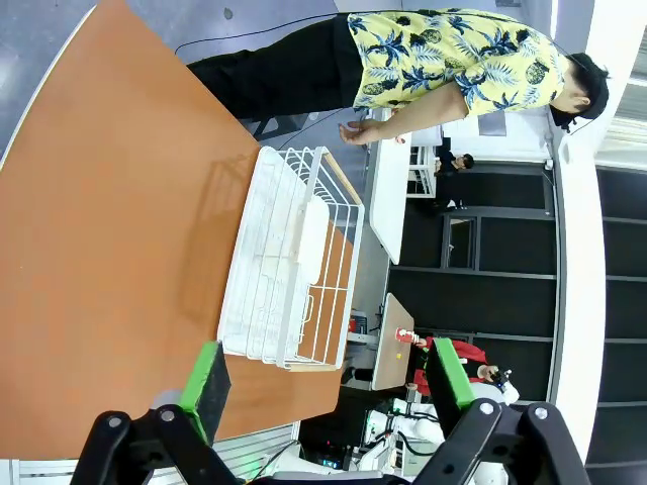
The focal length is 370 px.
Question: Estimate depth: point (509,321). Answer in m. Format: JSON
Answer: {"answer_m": 4.53}

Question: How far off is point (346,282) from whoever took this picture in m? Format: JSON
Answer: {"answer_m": 1.25}

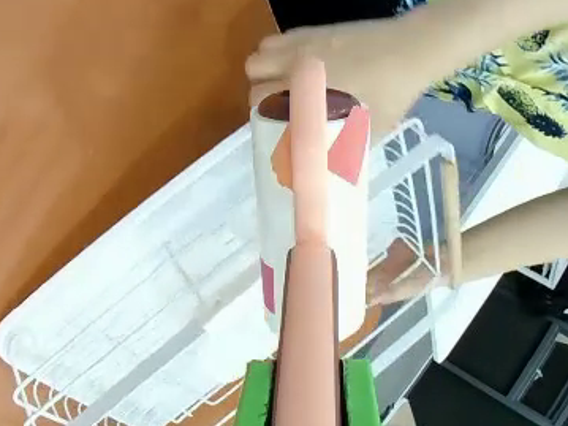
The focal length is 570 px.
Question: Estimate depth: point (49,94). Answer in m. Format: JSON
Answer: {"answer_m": 0.41}

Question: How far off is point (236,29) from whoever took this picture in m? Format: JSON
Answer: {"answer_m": 0.53}

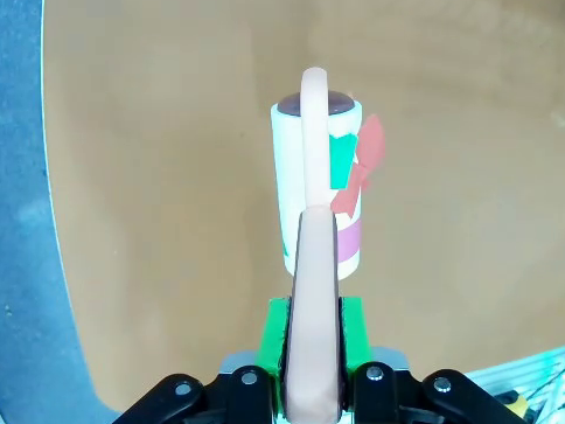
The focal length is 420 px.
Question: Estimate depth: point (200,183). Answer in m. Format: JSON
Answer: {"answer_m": 0.40}

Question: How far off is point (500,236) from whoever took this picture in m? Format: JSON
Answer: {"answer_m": 0.48}

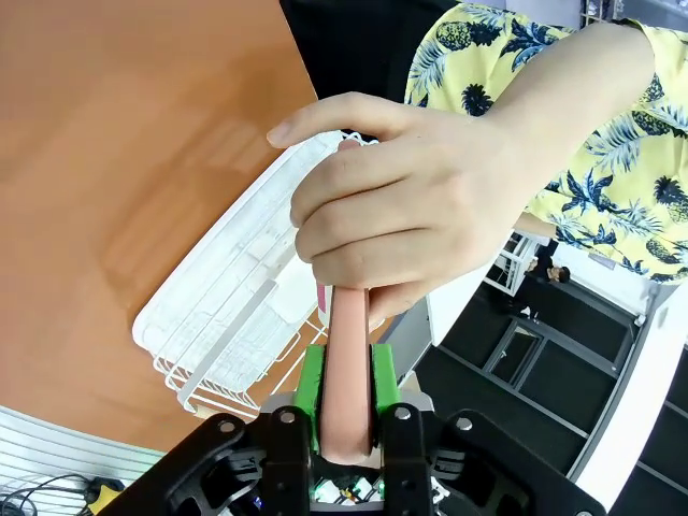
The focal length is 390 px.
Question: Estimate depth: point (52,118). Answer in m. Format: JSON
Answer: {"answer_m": 0.27}

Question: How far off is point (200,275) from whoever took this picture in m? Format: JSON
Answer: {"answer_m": 0.50}

